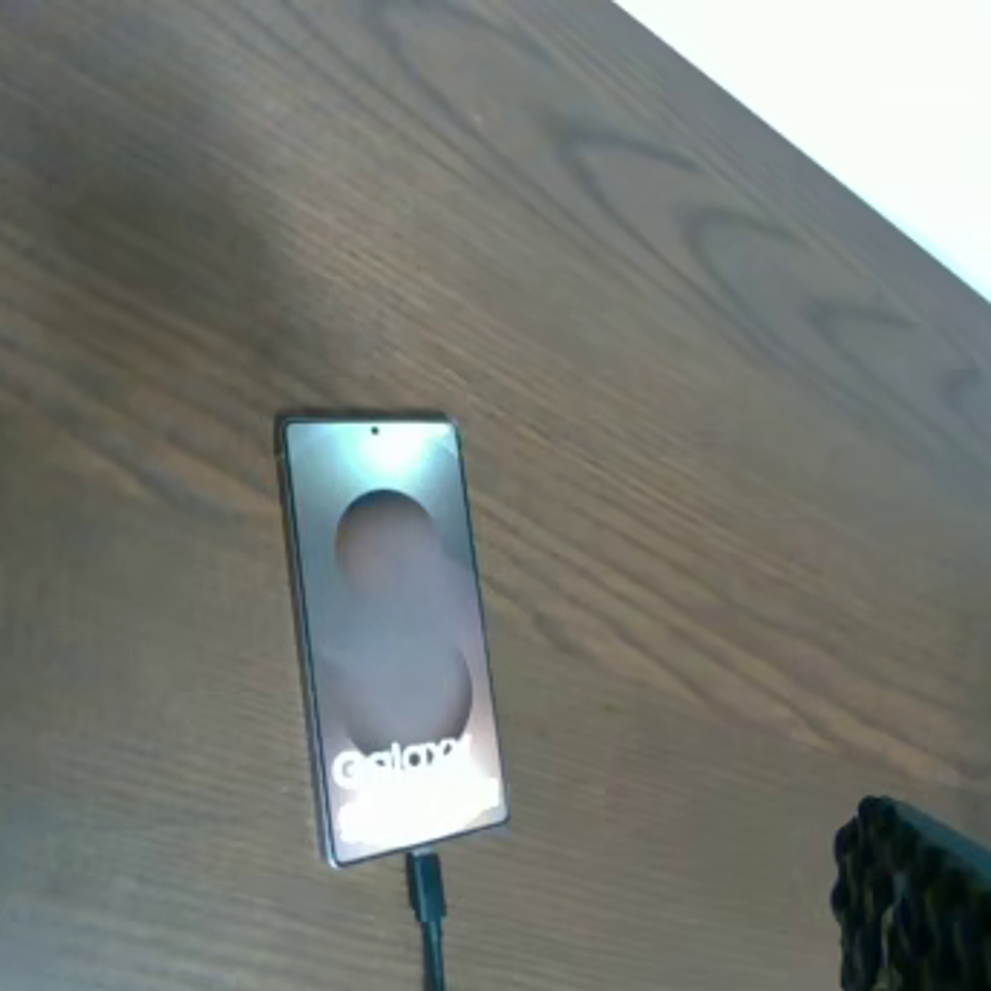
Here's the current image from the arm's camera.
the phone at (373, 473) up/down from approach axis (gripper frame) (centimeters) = down 7
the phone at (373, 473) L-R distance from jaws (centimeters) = left 2
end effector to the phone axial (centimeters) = 26
